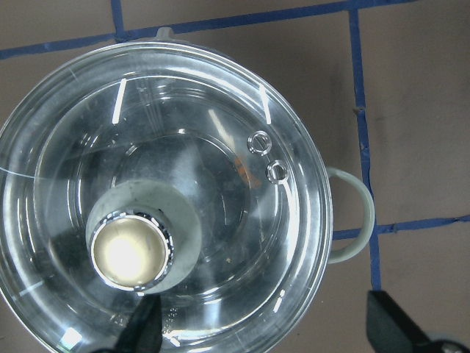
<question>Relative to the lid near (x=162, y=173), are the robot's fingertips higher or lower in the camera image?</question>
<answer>lower</answer>
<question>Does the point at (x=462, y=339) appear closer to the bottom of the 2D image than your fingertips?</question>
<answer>yes</answer>
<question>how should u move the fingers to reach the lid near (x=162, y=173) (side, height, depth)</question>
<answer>left by 8 cm, up by 5 cm and forward by 16 cm</answer>
